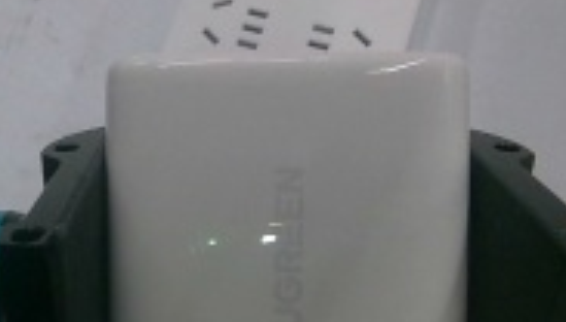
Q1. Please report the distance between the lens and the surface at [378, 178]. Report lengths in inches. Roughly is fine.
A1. around 3 in

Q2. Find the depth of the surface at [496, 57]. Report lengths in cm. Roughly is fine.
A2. around 27 cm

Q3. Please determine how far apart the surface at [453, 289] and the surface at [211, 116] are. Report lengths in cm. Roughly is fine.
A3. around 4 cm

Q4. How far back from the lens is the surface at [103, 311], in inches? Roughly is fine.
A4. around 3 in

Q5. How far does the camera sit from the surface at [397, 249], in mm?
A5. around 89 mm

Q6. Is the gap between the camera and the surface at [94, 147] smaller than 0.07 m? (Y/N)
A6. N

